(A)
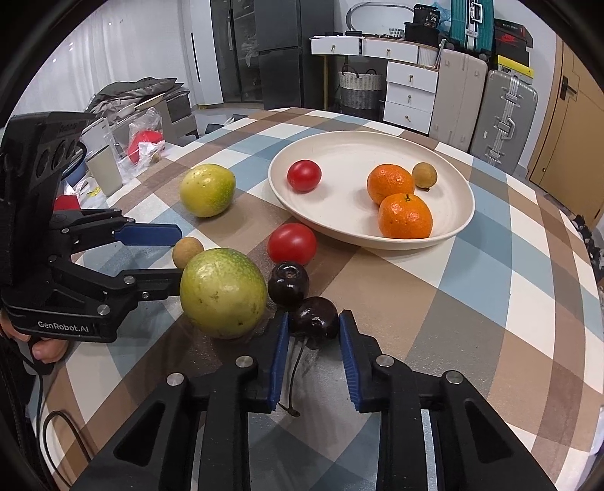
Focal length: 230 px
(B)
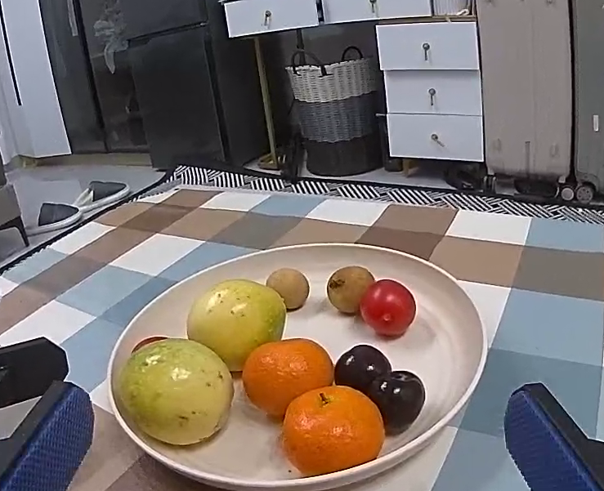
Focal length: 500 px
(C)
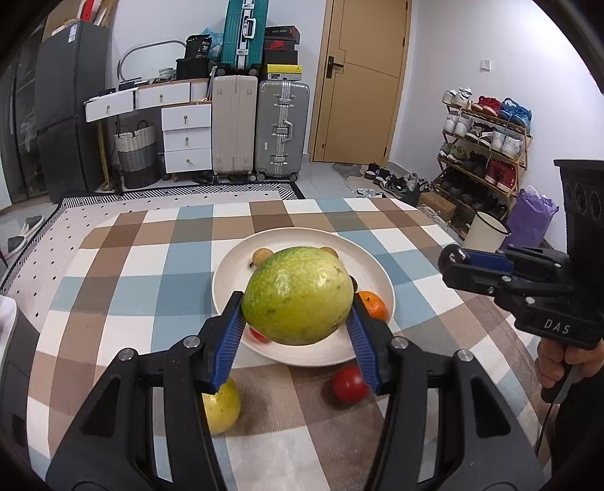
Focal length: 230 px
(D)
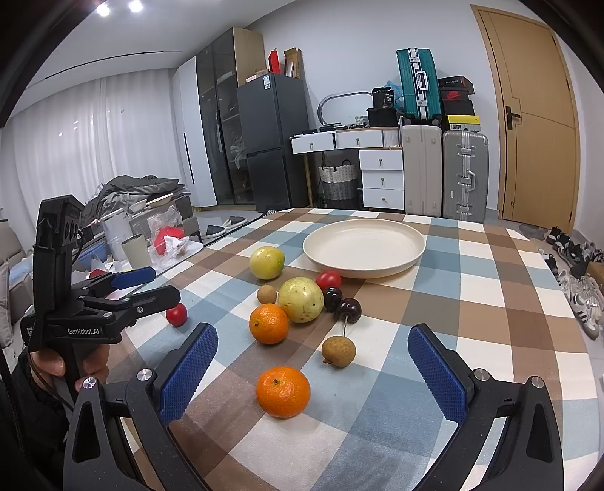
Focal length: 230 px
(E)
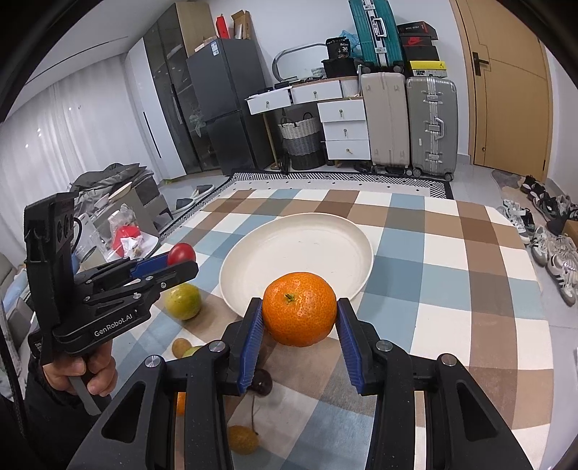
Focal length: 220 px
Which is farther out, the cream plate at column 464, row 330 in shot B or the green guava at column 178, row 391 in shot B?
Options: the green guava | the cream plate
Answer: the cream plate
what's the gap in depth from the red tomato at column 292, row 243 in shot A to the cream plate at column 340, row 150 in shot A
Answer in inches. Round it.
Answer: 5 inches.
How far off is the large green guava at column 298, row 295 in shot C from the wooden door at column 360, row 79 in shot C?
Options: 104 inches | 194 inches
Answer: 104 inches
